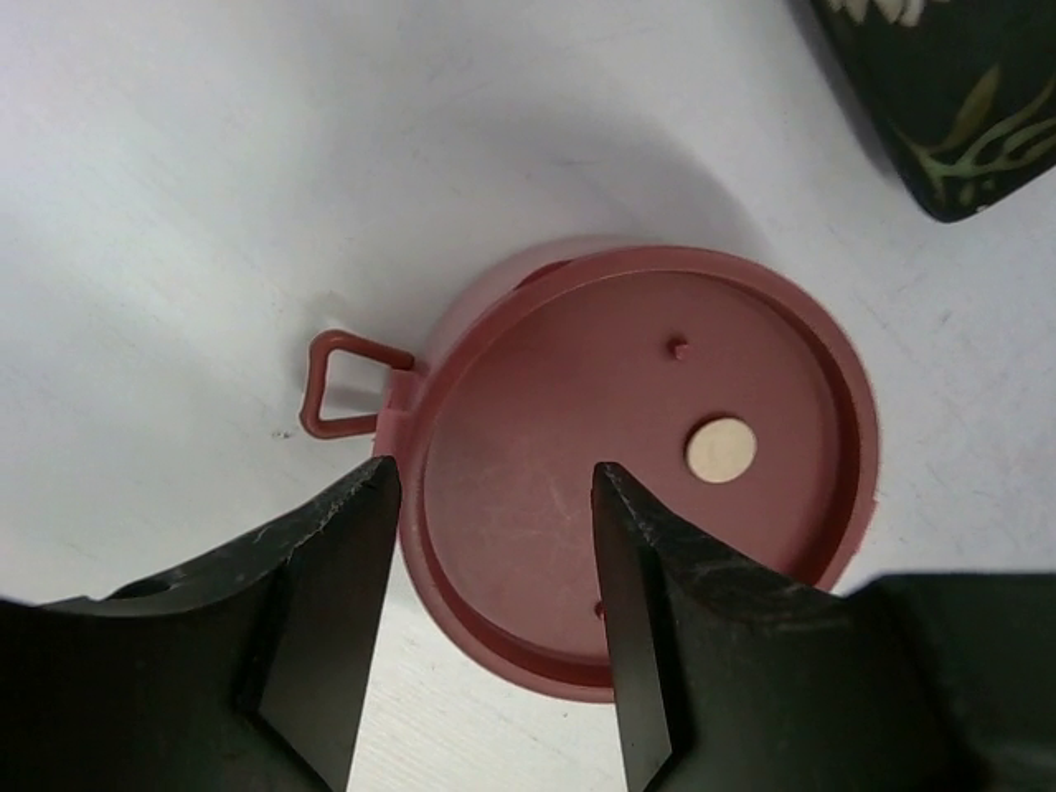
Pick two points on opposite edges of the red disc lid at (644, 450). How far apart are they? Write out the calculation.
Physical span ~ 14.1 cm
Opposite edges: (412, 573), (849, 343)
Span in pixels = sqrt((849 - 412)**2 + (573 - 343)**2) = 494 px
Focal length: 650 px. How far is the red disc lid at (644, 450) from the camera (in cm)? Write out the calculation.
Distance = focal length * physical span / span in pixels = 650 * 14.1 / 494 = 18.6 cm
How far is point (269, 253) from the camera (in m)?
0.225
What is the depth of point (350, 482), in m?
0.127
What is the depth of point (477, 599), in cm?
20.2
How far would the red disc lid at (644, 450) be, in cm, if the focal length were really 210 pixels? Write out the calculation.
Distance = focal length * physical span / span in pixels = 210 * 14.1 / 494 = 6.0 cm
